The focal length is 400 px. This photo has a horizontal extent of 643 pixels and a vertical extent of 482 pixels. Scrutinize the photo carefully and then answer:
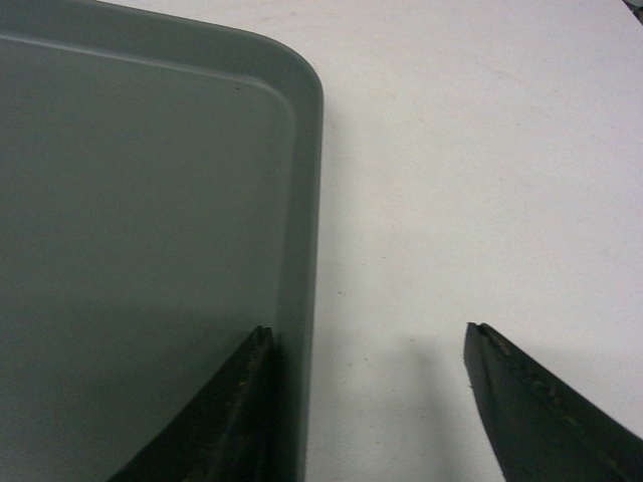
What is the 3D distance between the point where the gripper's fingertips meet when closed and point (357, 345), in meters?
0.010

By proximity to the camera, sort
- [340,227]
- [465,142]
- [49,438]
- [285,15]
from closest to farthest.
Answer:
[49,438]
[340,227]
[465,142]
[285,15]

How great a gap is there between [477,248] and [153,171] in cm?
10.8

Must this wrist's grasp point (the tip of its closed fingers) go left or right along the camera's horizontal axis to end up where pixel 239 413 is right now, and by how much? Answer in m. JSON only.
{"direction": "left", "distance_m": 0.025}

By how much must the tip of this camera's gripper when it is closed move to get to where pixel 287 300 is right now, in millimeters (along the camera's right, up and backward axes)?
(-20, 9, -7)

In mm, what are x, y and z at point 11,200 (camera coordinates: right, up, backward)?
(-88, 13, -110)

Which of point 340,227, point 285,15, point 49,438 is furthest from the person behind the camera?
point 285,15

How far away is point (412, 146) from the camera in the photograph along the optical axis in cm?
16.1

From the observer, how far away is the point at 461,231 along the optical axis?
140 mm

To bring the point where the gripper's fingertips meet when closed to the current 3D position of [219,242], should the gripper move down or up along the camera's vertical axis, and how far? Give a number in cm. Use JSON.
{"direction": "up", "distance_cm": 2.4}

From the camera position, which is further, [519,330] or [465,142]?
[465,142]

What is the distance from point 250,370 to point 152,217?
60mm

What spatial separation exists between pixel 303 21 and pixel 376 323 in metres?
0.159

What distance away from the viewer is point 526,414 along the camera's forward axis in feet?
0.245

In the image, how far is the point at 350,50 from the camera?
191 millimetres

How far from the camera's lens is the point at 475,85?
0.194 meters

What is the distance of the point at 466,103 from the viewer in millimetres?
184

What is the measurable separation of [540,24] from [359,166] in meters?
0.185

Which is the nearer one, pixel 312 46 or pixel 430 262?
pixel 430 262

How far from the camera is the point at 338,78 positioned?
0.582ft

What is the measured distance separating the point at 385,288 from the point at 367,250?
0.014 meters

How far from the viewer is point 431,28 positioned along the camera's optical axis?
0.217 metres

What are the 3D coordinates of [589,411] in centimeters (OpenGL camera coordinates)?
(4.6, -2.9, -7.0)

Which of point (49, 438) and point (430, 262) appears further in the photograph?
point (430, 262)

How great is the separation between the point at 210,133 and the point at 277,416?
0.307ft

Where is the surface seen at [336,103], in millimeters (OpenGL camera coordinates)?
(3, 60, -168)

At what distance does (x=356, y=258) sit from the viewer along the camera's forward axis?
127 mm
